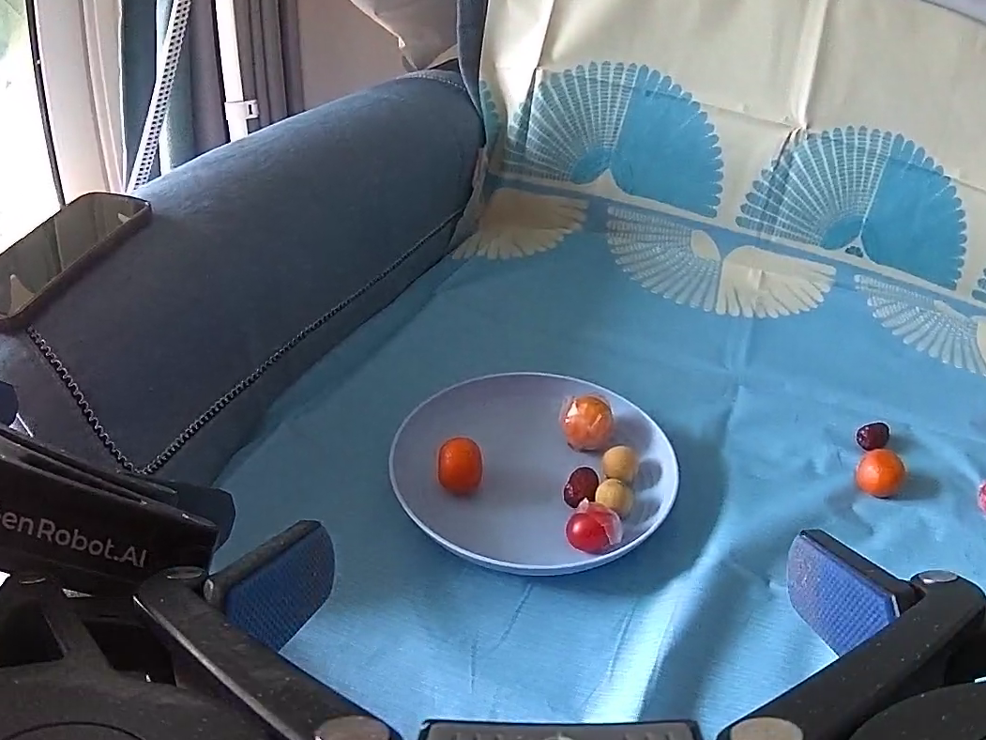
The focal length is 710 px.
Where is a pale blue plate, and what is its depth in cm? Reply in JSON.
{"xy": [512, 412], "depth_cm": 51.7}
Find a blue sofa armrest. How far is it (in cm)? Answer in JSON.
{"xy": [238, 263], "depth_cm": 46.7}
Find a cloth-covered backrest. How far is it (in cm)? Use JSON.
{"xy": [848, 93], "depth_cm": 66.7}
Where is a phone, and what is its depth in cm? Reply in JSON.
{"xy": [53, 258], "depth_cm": 36.6}
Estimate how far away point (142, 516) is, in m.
0.12
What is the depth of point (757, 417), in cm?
54.5
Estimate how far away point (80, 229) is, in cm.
39.5
